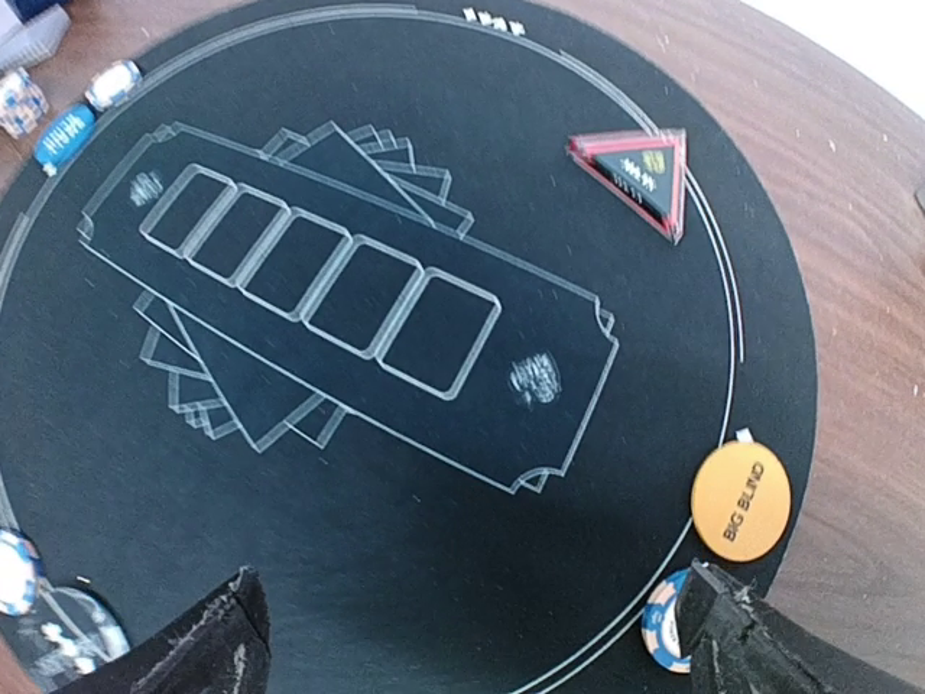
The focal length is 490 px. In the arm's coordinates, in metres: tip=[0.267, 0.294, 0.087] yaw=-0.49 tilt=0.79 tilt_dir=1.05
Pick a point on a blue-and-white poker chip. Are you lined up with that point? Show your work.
Blue-and-white poker chip: pixel (659, 628)
Going straight down, the gripper lands at: (471, 575)
Gap right in the picture ≈ 0.068 m
Gap up in the picture ≈ -0.026 m
Picture right, in the arm's axes = (cos(yaw), sin(yaw)) = (cos(-0.49), sin(-0.49)) = (0.882, -0.471)
Picture up, in the arm's axes = (-sin(yaw), cos(yaw)) = (0.471, 0.882)
Move = gap right × picture right + gap up × picture up = 0.068 × (0.882, -0.471) + (-0.026) × (0.471, 0.882) = (0.048, -0.055) m
Goal = tip + move = (0.267, 0.294) + (0.048, -0.055) = (0.315, 0.239) m
Distance to move = √(0.048² + (-0.055)²) = 0.073 m
Lined up (within 0.02 m)? 0.073 ≥ 0.02, so no
